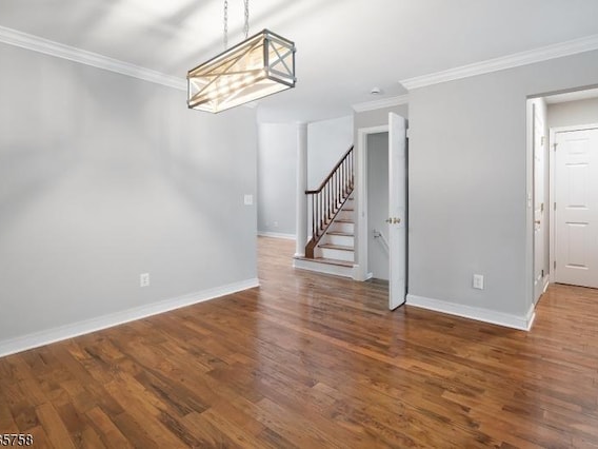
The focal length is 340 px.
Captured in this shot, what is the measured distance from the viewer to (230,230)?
4.23 metres

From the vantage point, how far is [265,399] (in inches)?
79.0

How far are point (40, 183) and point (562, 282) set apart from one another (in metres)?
6.08

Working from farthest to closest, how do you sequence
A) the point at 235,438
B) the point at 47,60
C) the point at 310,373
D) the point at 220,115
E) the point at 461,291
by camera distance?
the point at 220,115 → the point at 461,291 → the point at 47,60 → the point at 310,373 → the point at 235,438

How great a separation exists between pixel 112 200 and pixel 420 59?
124 inches

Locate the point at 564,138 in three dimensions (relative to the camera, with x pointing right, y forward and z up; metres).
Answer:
(3.57, 4.41, 1.15)

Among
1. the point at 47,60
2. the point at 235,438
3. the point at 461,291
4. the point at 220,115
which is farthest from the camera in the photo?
the point at 220,115

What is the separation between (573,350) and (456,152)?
6.49ft

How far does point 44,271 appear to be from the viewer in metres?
2.88

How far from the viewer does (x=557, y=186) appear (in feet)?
14.8

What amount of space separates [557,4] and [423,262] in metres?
2.41

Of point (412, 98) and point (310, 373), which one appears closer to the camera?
point (310, 373)

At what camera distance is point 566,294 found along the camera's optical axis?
4.07 m

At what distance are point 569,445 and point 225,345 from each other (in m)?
2.24

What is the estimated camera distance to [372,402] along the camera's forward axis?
77.2 inches

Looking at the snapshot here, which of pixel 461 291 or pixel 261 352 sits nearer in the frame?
pixel 261 352

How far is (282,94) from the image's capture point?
419 centimetres

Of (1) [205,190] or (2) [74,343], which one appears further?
(1) [205,190]

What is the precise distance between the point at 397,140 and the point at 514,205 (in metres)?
1.29

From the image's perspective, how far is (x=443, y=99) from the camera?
3437 millimetres

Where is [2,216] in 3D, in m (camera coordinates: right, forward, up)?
(-2.25, 2.68, 0.06)

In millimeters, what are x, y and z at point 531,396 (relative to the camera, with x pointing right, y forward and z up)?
(1389, 1972, -1028)

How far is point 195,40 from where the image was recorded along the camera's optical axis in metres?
2.77
